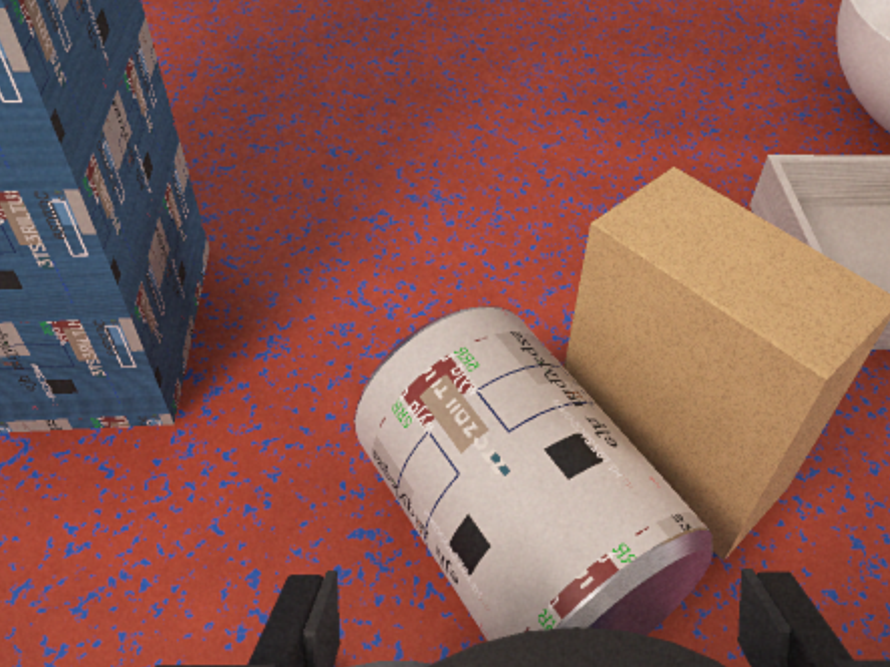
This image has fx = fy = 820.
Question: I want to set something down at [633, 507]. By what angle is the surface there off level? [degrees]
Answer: 14 degrees

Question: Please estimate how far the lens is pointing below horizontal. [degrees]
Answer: 50 degrees

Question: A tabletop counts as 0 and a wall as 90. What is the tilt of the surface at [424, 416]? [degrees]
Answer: 39 degrees

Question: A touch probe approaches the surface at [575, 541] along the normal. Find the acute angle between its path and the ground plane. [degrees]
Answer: 72 degrees

